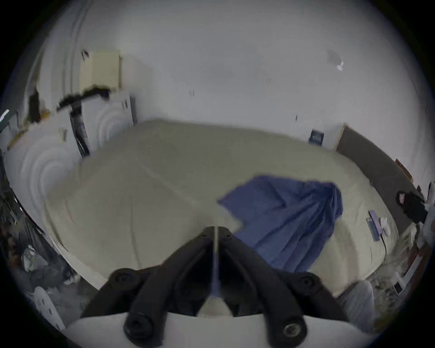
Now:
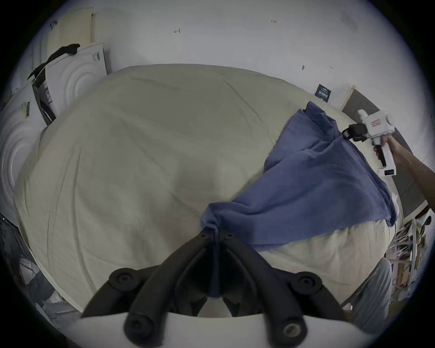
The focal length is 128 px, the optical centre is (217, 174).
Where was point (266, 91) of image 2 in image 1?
[257, 154]
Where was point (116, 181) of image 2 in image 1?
[163, 219]
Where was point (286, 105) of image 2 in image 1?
[270, 166]
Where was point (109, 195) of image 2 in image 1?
[159, 226]
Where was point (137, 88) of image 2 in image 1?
[165, 153]
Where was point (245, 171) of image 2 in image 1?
[228, 219]
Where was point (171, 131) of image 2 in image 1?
[192, 195]
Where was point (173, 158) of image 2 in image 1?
[193, 211]
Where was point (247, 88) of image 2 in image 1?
[242, 155]
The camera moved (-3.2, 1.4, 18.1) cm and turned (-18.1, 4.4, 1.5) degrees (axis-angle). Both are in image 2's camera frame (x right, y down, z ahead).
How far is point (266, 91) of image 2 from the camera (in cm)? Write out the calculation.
In image 1: (257, 154)
Lens distortion: too large to triangulate
Estimated depth ≈ 38.6 cm
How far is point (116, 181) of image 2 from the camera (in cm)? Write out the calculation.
In image 1: (163, 219)
Lens distortion: too large to triangulate
Estimated depth ≈ 13.2 cm
